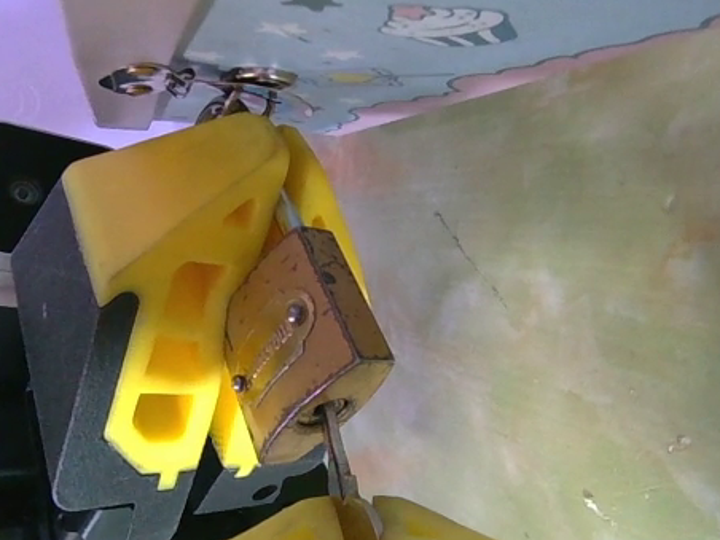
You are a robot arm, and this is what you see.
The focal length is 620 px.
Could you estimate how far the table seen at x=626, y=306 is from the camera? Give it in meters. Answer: Around 0.102 m.
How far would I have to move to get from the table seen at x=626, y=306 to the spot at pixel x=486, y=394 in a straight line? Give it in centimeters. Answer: Around 5.0 cm.
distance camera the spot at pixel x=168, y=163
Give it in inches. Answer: Around 3.9 in.
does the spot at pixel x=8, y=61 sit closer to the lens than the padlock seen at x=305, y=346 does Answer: Nope.
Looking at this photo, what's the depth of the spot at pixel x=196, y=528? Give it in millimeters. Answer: Around 126 mm.
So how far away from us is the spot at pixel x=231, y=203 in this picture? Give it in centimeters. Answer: Around 9.5 cm.
